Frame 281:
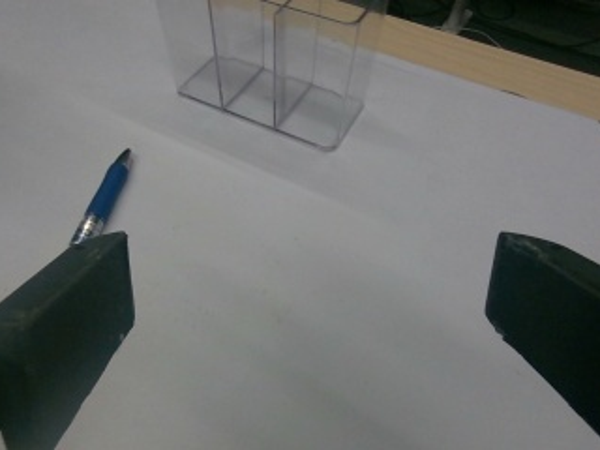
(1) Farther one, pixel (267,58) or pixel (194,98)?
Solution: pixel (194,98)
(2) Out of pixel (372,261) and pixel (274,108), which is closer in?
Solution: pixel (372,261)
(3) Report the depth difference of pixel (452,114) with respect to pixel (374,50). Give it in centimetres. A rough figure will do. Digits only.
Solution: 5
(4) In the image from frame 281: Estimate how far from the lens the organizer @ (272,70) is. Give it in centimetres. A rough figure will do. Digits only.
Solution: 23
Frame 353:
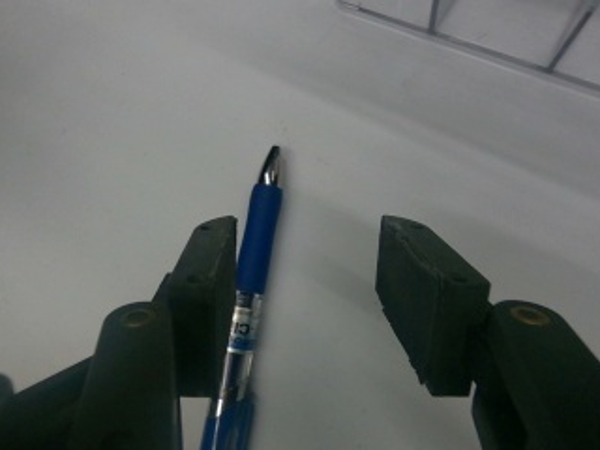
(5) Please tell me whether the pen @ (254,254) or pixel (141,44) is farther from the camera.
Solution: pixel (141,44)
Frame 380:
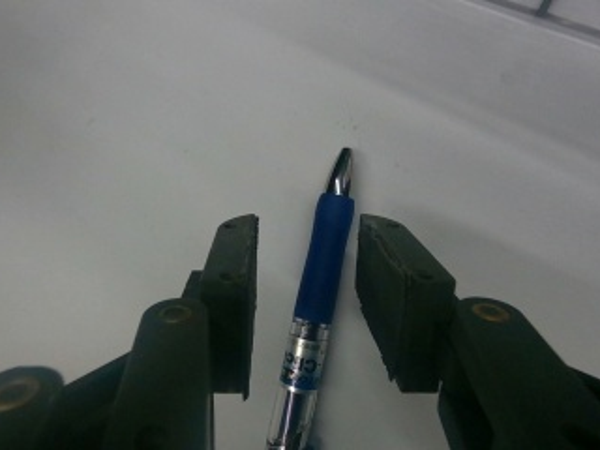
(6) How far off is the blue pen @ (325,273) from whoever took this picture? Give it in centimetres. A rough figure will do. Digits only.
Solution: 12
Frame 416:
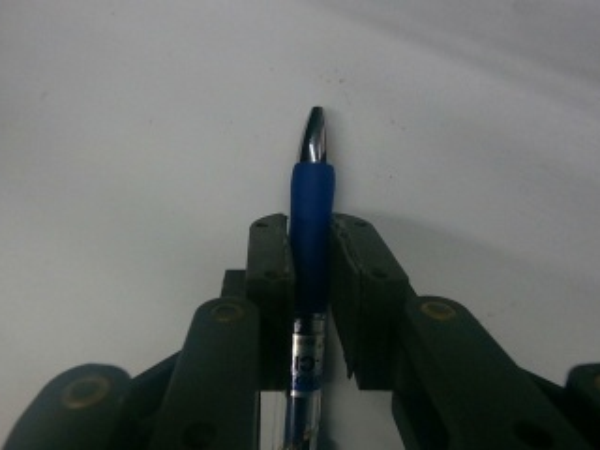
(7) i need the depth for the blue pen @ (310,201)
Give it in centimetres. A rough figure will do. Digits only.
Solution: 9
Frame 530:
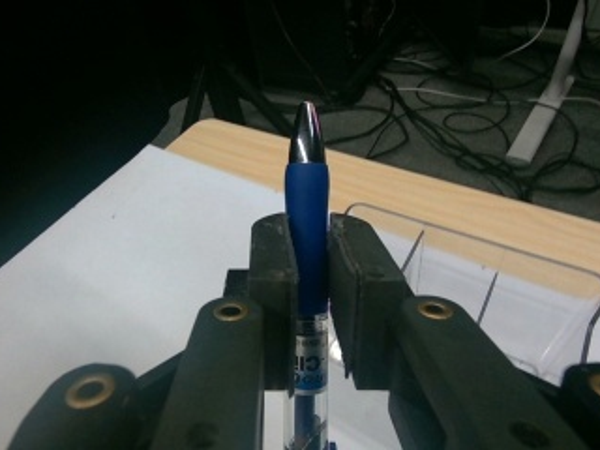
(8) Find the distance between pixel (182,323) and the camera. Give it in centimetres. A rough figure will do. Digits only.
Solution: 32
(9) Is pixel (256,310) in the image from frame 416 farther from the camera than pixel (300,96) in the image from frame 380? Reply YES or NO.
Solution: NO
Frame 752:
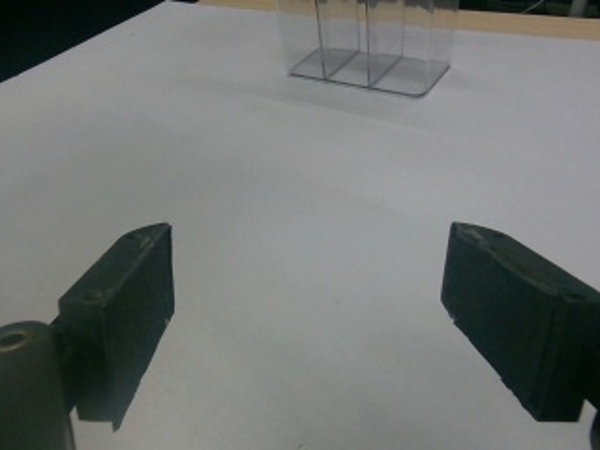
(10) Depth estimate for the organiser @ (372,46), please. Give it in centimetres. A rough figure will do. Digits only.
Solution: 29
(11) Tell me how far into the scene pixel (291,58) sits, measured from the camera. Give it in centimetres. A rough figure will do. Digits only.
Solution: 35
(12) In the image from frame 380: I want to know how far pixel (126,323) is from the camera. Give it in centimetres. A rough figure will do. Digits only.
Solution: 14
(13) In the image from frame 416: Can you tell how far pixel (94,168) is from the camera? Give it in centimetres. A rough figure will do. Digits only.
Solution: 13
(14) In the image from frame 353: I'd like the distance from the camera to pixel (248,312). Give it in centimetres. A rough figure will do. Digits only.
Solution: 14
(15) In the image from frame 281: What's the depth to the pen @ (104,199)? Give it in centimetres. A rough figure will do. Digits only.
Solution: 22
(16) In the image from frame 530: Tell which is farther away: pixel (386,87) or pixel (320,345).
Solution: pixel (386,87)
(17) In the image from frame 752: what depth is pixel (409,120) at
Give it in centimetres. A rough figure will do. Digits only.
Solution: 29
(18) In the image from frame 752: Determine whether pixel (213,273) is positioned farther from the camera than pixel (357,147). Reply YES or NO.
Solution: NO
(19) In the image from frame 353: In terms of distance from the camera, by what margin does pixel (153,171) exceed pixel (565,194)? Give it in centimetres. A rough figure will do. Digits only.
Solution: 3
